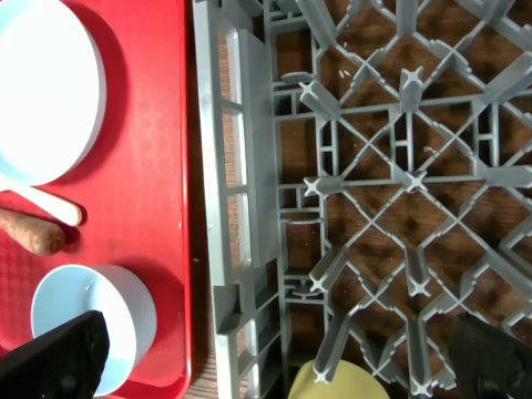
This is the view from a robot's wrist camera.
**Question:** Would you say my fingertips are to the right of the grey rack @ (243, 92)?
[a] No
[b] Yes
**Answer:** b

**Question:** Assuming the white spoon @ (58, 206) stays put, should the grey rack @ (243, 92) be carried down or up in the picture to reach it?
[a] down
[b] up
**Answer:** a

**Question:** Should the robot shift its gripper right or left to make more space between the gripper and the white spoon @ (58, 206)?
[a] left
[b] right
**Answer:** b

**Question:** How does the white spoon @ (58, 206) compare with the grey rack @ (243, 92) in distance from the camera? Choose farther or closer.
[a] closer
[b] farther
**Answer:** b

